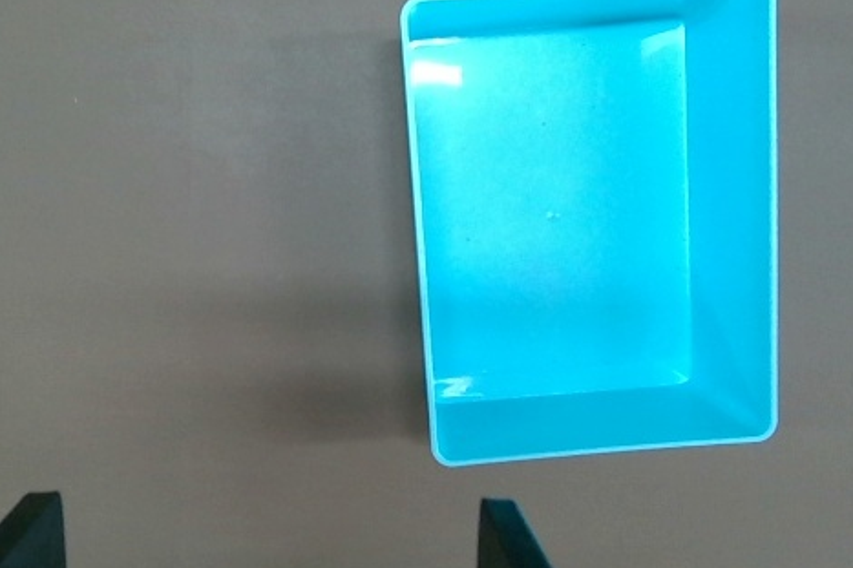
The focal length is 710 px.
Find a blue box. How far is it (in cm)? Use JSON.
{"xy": [594, 137], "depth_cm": 56.0}
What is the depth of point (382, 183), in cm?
56.7
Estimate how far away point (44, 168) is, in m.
0.57
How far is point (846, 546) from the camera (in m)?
0.60
